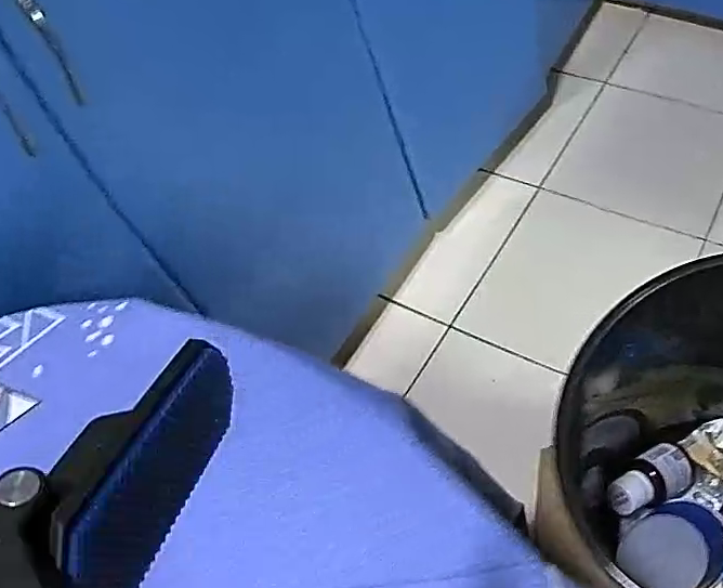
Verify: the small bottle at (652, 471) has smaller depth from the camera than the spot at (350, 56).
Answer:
yes
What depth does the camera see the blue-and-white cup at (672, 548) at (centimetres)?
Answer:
41.9
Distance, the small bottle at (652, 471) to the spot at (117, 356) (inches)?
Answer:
15.0
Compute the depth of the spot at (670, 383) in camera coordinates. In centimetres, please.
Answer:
46.0
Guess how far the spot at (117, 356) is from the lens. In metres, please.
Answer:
0.351
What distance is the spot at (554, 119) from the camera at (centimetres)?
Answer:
118.0
